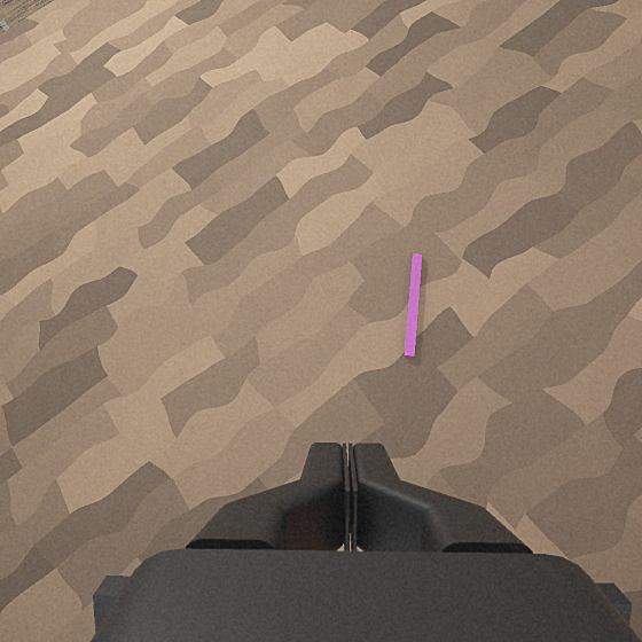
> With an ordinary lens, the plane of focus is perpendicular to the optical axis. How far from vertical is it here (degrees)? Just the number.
66
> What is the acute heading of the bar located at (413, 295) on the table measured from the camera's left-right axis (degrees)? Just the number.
82
